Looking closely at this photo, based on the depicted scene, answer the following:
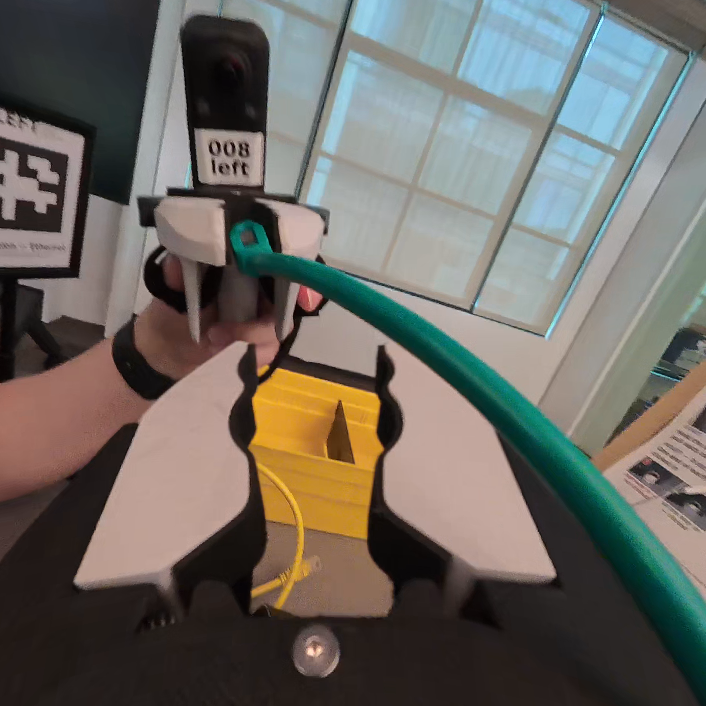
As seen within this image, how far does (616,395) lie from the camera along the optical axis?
3366mm

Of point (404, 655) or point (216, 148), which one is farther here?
point (216, 148)

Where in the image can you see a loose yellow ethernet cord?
(296, 571)

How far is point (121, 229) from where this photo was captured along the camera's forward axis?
7.370 feet

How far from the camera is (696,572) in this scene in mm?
332

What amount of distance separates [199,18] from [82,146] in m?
0.75

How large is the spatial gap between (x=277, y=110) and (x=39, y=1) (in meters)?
1.72

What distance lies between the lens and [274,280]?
0.19 meters

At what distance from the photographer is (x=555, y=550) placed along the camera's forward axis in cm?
6.8

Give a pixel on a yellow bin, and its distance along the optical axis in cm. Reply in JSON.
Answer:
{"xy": [309, 471], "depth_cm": 40.9}

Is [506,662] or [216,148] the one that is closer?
[506,662]

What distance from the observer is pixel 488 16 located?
2.70 m

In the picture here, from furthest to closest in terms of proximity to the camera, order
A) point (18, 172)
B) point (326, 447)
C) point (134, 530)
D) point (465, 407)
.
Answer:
point (18, 172) > point (326, 447) > point (465, 407) > point (134, 530)

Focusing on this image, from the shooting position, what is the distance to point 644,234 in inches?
124.72

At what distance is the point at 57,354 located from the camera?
69.97 inches

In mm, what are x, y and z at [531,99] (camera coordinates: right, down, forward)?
(1174, -1693, 2906)

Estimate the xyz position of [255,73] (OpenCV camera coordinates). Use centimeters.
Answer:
(-5.3, -14.7, 21.7)

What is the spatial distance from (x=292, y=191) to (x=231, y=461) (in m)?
2.97

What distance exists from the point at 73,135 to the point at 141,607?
95.3 centimetres
